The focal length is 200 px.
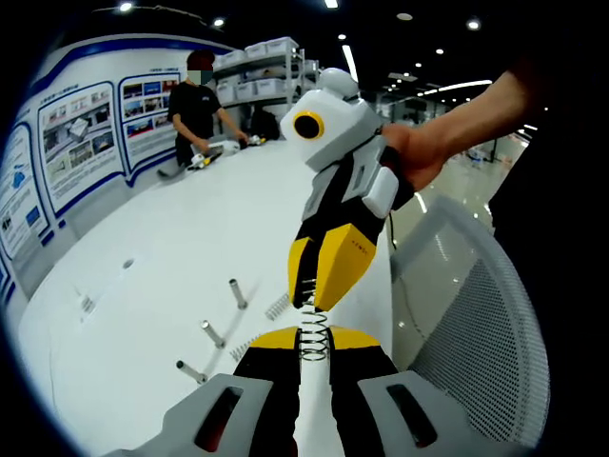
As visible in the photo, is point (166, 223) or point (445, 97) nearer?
point (166, 223)

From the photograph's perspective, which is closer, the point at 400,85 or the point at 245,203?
the point at 245,203

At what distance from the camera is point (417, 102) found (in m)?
4.411

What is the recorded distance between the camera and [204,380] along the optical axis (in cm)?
18.1

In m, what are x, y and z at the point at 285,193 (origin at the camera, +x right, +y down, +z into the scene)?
(-0.074, -0.127, 0.644)

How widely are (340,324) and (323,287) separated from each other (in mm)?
196

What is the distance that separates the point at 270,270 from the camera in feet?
1.175

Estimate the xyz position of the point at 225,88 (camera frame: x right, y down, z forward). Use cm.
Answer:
(-109.8, -190.0, 197.4)

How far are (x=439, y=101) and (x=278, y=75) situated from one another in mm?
5067

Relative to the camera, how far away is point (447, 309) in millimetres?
221

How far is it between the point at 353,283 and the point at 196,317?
27.9 cm

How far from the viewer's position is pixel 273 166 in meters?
0.935

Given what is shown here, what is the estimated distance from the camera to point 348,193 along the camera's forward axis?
0.425 feet

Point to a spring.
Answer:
(312,327)

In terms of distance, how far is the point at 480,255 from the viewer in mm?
194

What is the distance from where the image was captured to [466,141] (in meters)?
0.159

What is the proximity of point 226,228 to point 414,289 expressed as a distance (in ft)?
1.435
